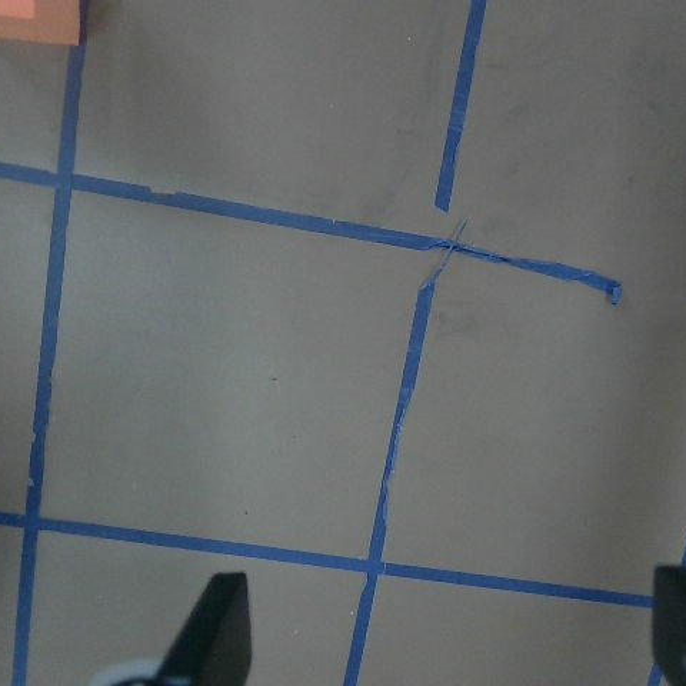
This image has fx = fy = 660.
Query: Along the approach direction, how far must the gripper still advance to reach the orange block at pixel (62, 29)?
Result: Roughly 25.3 centimetres ahead of the tips.
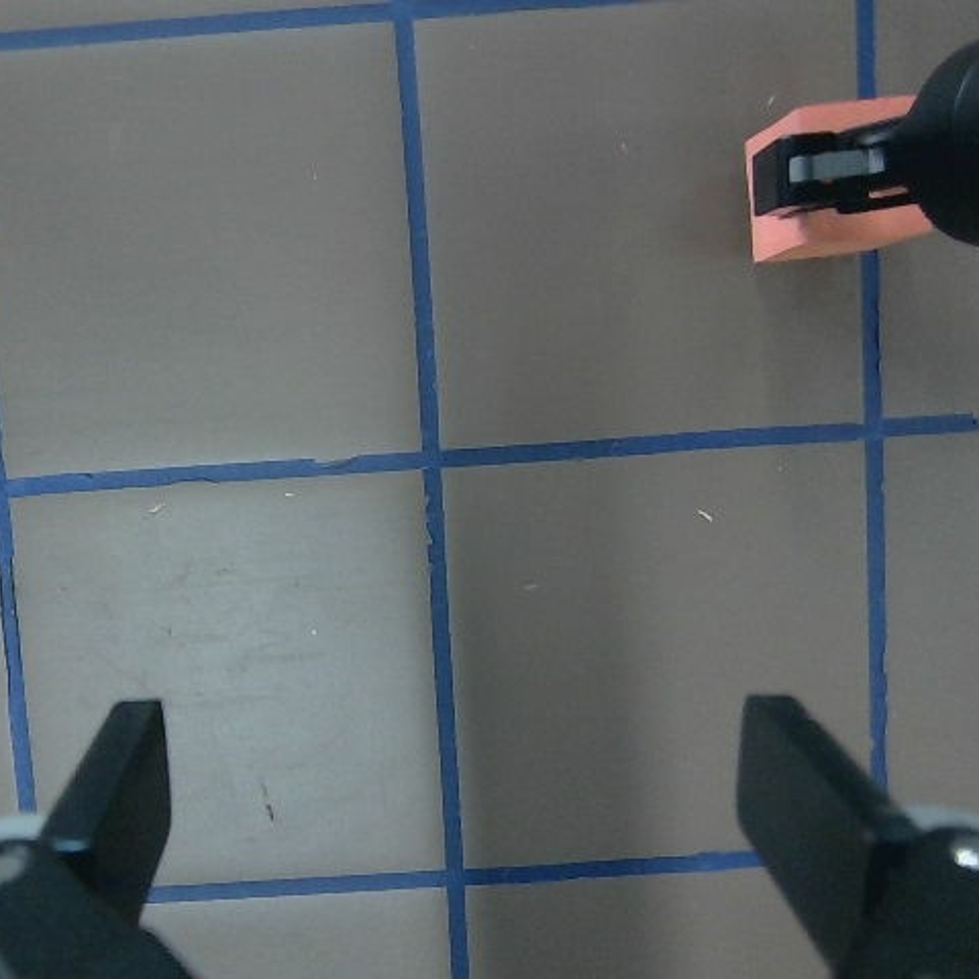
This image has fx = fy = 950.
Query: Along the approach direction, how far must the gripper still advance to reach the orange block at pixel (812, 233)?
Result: Roughly 30.2 centimetres ahead of the tips.
